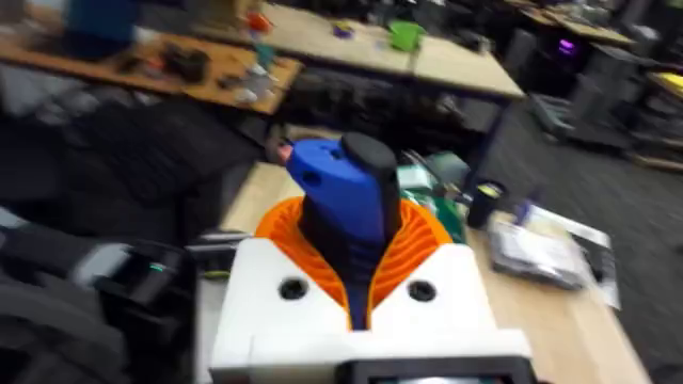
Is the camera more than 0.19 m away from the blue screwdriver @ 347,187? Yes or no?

no

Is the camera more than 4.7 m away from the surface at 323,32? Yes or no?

no

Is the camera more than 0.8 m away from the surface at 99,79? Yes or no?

yes

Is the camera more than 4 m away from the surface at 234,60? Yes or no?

no

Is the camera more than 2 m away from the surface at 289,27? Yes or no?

yes

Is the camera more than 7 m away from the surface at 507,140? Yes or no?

no

